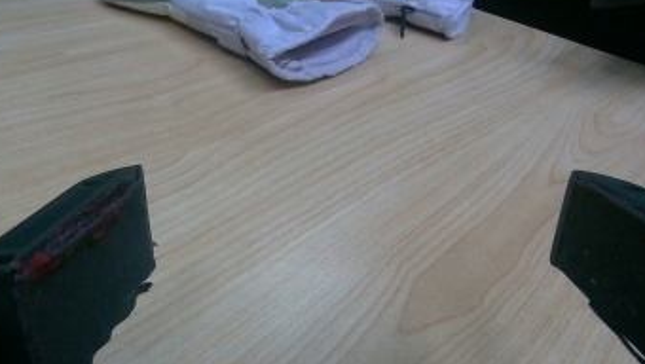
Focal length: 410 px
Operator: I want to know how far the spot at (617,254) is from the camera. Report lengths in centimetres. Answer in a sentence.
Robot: The distance between the lens and the spot at (617,254) is 7 centimetres.
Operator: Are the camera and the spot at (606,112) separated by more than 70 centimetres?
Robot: no
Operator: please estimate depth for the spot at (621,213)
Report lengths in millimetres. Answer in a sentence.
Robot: The estimated depth of the spot at (621,213) from the camera is 74 millimetres.
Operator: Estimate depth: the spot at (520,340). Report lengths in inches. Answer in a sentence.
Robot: From the lens, the spot at (520,340) is about 6 inches away.
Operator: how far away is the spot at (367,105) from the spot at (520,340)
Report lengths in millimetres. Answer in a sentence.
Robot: The direct distance between the spot at (520,340) and the spot at (367,105) works out to 164 millimetres.
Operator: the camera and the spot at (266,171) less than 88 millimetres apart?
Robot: no
